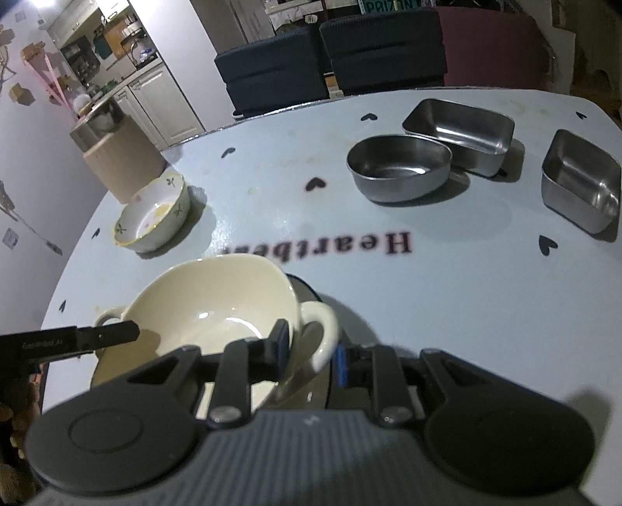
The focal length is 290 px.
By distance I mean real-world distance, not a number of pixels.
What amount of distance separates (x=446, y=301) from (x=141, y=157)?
589mm

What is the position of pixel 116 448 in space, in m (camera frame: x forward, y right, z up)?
(0.038, -0.037, -0.035)

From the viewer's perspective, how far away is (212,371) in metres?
0.088

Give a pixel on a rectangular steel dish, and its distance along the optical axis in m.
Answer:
[458,132], 0.340 m

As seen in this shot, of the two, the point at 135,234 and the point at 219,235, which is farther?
the point at 135,234

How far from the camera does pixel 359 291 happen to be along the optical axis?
0.871ft

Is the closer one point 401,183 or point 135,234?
point 401,183

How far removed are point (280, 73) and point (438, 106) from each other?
0.662m

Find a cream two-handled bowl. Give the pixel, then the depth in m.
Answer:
(210,300), 0.219 m

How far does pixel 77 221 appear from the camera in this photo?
836 mm

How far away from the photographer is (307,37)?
0.646 metres

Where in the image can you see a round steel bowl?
(397,171)

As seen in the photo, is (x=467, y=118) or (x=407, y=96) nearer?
(x=467, y=118)

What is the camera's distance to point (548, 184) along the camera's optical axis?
21.7 centimetres

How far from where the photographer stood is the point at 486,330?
0.207 metres

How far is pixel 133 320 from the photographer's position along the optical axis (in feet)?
0.664

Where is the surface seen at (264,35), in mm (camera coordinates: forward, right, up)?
(1770, -372, 1849)

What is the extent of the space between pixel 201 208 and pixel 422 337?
14.00 inches

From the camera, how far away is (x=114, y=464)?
34 mm

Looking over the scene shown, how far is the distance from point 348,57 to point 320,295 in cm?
82.1

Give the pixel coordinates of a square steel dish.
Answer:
[583, 183]
